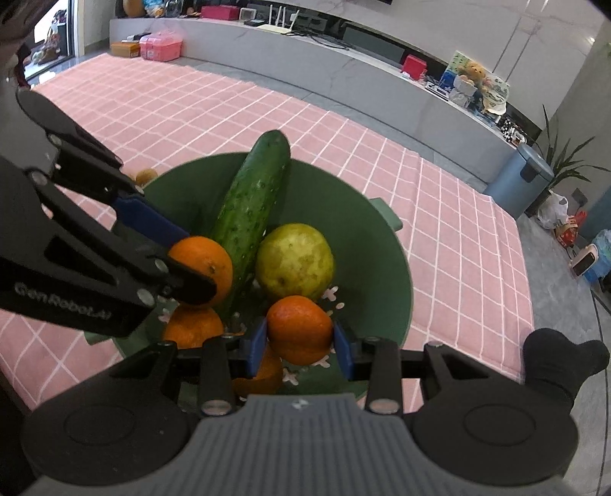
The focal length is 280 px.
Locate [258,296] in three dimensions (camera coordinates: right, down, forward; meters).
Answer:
(-0.034, 0.032, 0.229)

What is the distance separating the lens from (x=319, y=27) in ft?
4.52

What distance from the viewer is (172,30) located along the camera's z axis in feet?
4.73

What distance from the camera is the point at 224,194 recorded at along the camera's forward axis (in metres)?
0.23

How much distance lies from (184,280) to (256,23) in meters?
1.94

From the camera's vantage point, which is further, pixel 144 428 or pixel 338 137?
pixel 338 137

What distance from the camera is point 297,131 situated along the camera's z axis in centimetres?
40.5

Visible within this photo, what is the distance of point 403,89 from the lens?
1.29m

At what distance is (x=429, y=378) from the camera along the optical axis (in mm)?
76

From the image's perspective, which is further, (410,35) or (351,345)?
(410,35)

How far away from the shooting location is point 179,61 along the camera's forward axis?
153.8 cm

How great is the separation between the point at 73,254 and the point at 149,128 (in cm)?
35.8

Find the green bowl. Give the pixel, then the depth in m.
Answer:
[386, 267], 0.201 m

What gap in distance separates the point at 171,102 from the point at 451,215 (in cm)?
48.0

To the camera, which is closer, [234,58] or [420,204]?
[420,204]

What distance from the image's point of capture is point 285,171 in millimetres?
204

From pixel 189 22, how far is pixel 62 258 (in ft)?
7.20

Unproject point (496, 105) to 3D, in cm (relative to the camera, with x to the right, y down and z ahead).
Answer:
(114.7, -88.5, 121.0)
